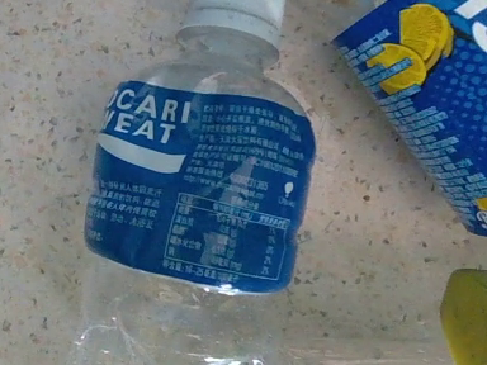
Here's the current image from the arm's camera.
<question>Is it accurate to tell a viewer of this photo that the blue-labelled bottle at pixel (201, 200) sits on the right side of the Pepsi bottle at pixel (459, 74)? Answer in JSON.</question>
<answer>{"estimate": "no"}</answer>
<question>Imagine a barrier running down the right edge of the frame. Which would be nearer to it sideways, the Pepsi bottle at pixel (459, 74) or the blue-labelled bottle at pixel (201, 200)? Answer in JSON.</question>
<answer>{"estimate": "the Pepsi bottle"}</answer>
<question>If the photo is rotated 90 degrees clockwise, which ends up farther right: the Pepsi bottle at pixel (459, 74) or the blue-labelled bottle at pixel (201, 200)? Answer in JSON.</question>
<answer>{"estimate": "the Pepsi bottle"}</answer>
